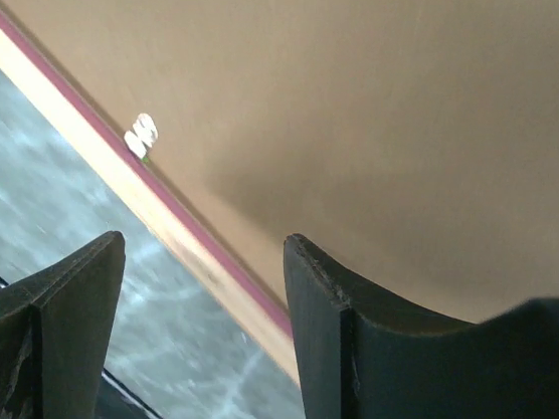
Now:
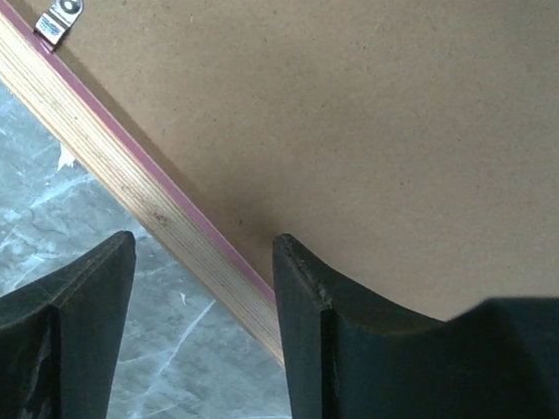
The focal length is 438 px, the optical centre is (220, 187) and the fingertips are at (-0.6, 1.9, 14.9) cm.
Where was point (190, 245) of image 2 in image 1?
[235, 300]
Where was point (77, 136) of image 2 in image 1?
[152, 216]
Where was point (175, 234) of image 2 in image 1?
[225, 289]
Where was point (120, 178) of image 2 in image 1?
[181, 250]
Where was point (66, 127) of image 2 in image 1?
[145, 210]
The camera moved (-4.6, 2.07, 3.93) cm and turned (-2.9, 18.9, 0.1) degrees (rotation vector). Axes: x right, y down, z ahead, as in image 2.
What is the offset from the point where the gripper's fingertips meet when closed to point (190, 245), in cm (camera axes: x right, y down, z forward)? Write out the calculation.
Match in image 1: (235, 300)
Lens distortion: small
Without the rotation = (235, 300) rotated by (2.9, -18.9, -0.1) degrees = (87, 281)
Parallax in x = 87 - 190 = -103 px
Pixels from centre = 87 - 220 = -133 px
Depth = (focal length × move right - pixels from centre × move ahead) / parallax = (438 × (-4.6) - (-133) × 3.93) / (-103) = (-2014.8 - (-522.69)) / (-103) = -1492.11 / (-103) = 14.5 cm
Right of the camera = (x - centre x) × depth / focal length = (190 - 220) × 14.5 / 438 = -1.0 cm
Down from the camera = (y - centre y) × depth / focal length = (245 - 187) × 14.5 / 438 = 1.9 cm
From the fingertips = (right, down, depth) - fingertips = (-1.0, 1.9, 14.5) - (-0.6, 1.9, 14.9) = (-0.4, 0.0, -0.4) cm
Would closing now pinch that exact spot? yes
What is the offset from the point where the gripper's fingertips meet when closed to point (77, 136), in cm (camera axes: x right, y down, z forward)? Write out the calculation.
Match in image 1: (152, 216)
Lens distortion: small
Without the rotation = (152, 216) rotated by (2.9, -18.9, -0.1) degrees = (-10, 196)
Parallax in x = -10 - 77 = -87 px
Pixels from centre = -10 - 220 = -230 px
Depth = (focal length × move right - pixels from centre × move ahead) / parallax = (438 × (-4.6) - (-230) × 3.93) / (-87) = (-2014.8 - (-903.9)) / (-87) = -1110.9 / (-87) = 12.8 cm
Right of the camera = (x - centre x) × depth / focal length = (77 - 220) × 12.8 / 438 = -4.2 cm
Down from the camera = (y - centre y) × depth / focal length = (136 - 187) × 12.8 / 438 = -1.5 cm
From the fingertips = (right, down, depth) - fingertips = (-4.2, -1.5, 12.8) - (-0.6, 1.9, 14.9) = (-3.6, -3.4, -2.1) cm
Would closing now pinch that exact spot? no
